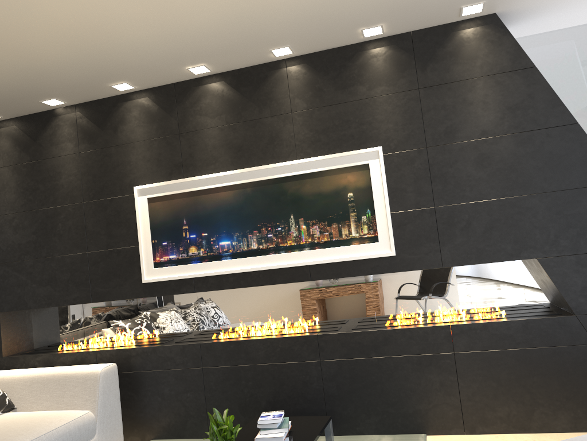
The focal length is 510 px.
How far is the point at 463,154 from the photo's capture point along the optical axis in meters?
3.60

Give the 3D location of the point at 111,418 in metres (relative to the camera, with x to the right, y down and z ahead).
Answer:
(-1.39, 1.51, 3.88)

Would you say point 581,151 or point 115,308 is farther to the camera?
point 115,308

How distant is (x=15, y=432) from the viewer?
323 cm

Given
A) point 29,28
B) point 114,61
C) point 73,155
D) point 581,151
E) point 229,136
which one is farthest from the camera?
point 73,155

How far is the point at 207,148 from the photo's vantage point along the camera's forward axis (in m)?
4.12

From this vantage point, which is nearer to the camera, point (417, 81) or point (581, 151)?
point (581, 151)

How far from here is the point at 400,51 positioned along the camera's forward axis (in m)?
3.75

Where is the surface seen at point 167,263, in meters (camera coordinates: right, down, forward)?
(-1.04, 0.35, 4.16)

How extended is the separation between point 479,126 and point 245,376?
2552 millimetres

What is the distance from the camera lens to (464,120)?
361cm

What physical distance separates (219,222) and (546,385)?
261 cm

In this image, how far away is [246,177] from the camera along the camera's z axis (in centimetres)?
401

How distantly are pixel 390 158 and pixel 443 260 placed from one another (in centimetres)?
83

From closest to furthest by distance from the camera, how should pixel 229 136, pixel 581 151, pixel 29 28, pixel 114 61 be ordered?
pixel 29 28 → pixel 581 151 → pixel 114 61 → pixel 229 136

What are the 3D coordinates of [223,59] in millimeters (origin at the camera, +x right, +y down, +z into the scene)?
(-529, -1222, 3863)

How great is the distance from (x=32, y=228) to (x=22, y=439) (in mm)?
1993

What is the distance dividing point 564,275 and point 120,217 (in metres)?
3.43

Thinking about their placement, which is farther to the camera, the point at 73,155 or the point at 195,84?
the point at 73,155

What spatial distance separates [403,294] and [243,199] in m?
1.47

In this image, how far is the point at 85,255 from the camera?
14.3ft

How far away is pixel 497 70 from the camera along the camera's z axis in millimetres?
3569

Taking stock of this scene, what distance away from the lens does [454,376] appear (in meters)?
3.56
